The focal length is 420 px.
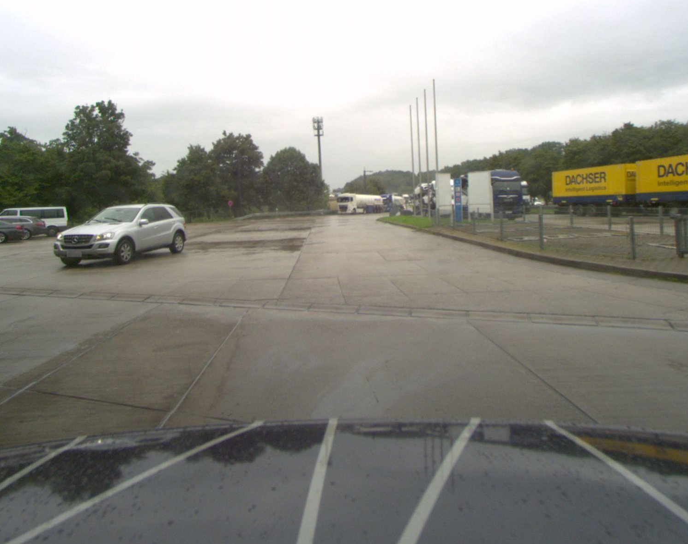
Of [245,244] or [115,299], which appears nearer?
[115,299]

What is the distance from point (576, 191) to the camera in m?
35.1

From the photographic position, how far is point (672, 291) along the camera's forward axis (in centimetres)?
743

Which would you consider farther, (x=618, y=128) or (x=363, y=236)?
(x=618, y=128)

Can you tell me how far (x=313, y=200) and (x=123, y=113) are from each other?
32265 millimetres

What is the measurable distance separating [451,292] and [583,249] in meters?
5.94

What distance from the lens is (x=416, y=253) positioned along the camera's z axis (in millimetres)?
13572

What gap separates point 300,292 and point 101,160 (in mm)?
39878

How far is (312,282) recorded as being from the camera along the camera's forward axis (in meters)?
9.19

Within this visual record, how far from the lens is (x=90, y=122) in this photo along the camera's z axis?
39.1m

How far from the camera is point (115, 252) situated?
11325 millimetres

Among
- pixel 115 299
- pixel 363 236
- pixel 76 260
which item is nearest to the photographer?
pixel 115 299

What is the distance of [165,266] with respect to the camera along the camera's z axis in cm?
1199

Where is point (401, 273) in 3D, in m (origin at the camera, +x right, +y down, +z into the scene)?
(1.33, 0.01, 9.94)

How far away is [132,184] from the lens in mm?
43035

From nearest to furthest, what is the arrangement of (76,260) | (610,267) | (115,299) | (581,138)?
(115,299) < (610,267) < (76,260) < (581,138)

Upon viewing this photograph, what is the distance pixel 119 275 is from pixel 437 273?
25.7 feet

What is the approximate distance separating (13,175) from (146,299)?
40.3m

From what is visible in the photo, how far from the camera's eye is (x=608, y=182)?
104ft

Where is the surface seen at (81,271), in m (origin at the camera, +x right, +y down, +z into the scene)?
(-7.35, -0.04, 11.70)

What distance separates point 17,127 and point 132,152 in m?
42.0

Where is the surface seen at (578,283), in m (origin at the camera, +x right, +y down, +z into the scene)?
(4.53, 0.19, 8.40)

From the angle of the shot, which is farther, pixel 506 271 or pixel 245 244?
pixel 245 244
